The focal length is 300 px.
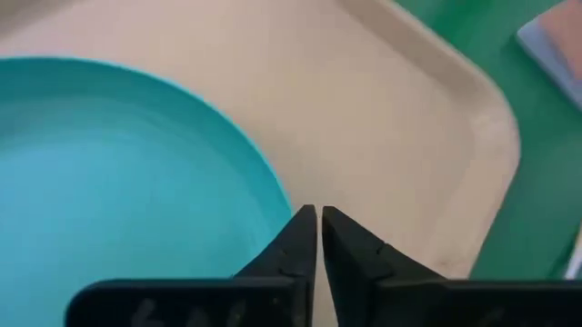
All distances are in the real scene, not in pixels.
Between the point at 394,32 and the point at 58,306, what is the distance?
0.306 metres

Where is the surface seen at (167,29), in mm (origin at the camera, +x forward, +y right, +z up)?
(227, -97, 107)

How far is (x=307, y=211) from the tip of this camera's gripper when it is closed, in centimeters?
1.1

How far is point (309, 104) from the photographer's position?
23.4 cm

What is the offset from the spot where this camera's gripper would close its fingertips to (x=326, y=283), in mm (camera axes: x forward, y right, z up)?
(81, 11, -56)

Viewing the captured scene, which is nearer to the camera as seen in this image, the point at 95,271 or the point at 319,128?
the point at 95,271

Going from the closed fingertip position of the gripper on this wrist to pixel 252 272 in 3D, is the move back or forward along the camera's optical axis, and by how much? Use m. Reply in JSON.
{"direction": "back", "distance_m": 0.049}

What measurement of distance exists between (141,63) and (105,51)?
0.085ft

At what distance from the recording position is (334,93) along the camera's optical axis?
0.243m

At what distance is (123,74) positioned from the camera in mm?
161

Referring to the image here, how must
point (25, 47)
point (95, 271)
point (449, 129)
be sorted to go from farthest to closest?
point (449, 129), point (25, 47), point (95, 271)

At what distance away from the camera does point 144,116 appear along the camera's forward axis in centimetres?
17.3

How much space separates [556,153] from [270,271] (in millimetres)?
333

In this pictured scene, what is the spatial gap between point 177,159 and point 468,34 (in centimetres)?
30.8

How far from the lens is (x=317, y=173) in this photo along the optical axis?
21.6cm

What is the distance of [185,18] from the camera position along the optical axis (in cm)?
23.3

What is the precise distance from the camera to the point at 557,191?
0.857ft

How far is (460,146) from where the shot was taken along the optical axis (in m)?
0.254

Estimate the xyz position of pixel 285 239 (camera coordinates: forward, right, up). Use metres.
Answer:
(0.077, -0.002, -0.019)

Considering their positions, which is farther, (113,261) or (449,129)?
(449,129)

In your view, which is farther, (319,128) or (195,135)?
(319,128)

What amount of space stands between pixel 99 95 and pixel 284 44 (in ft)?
0.475

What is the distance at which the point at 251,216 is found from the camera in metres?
0.171

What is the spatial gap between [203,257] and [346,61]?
0.641 ft

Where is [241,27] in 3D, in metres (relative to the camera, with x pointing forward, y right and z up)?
(0.243, -0.043, 0.116)

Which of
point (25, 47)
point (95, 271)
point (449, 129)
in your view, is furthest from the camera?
point (449, 129)

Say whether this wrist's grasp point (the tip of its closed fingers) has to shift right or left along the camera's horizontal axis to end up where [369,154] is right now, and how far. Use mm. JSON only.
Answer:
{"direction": "right", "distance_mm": 50}
